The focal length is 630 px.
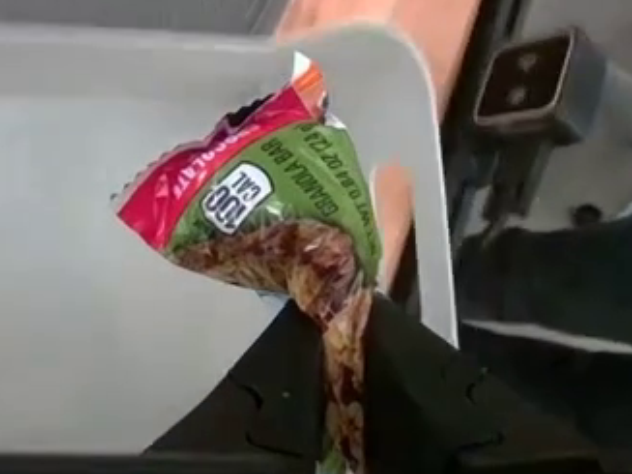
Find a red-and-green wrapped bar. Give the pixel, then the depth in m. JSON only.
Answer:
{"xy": [256, 206], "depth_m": 0.101}

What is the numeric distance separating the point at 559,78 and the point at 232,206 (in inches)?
8.59

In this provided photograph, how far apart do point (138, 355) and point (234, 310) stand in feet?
0.136

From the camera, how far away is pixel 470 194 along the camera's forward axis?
0.308m

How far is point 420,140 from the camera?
0.201 m

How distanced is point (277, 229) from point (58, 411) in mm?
144

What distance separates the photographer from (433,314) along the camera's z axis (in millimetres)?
207

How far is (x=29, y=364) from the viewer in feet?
0.657

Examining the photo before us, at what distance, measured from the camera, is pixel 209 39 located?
244 mm

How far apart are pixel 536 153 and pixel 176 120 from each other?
6.15 inches

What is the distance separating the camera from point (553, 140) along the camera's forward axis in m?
0.280

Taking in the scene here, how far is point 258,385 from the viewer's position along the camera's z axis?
0.071m

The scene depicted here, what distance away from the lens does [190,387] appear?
230mm

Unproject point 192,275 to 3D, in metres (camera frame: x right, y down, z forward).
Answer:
(-0.047, 0.015, 0.235)

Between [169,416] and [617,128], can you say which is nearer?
[169,416]

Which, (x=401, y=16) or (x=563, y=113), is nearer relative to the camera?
(x=563, y=113)

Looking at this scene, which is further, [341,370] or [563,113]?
[563,113]

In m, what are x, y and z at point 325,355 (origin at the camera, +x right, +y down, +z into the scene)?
(0.001, 0.017, 0.089)
